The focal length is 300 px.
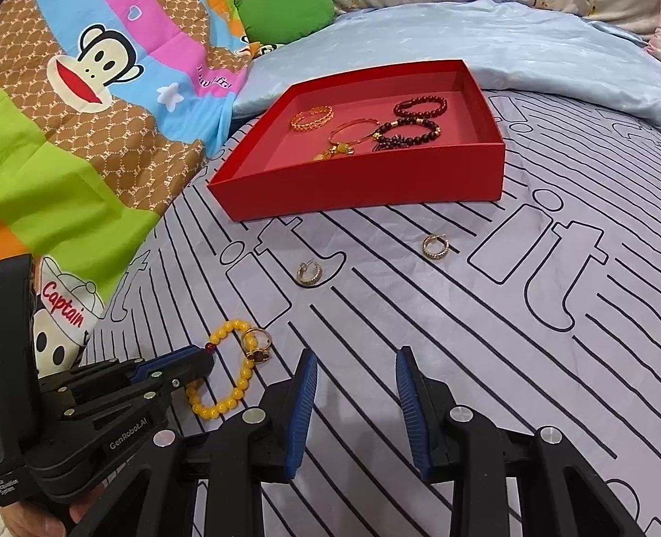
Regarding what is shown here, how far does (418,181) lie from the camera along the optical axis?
0.663 ft

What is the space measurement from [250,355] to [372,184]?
0.145m

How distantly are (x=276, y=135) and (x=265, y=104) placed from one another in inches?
5.78

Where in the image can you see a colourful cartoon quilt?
(61, 116)

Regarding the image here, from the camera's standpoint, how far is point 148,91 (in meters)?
0.394

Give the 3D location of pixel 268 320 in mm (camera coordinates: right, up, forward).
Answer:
(-43, -35, 203)

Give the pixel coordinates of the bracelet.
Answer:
(241, 385)

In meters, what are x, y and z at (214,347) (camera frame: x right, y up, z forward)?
(-0.085, -0.056, 0.204)

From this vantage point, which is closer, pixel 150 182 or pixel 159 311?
pixel 159 311

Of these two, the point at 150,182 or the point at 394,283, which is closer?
the point at 394,283

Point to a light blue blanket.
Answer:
[575, 52]

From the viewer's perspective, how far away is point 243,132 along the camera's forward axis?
0.439 metres

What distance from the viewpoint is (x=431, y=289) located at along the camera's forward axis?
176 millimetres

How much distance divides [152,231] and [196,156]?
0.152 metres

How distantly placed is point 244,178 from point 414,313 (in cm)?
16.8

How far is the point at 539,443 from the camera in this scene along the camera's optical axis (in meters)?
0.055

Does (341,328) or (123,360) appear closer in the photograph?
(341,328)

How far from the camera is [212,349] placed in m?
0.203

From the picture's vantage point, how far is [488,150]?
16.5 cm

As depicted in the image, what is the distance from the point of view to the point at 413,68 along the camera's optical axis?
12.64 inches
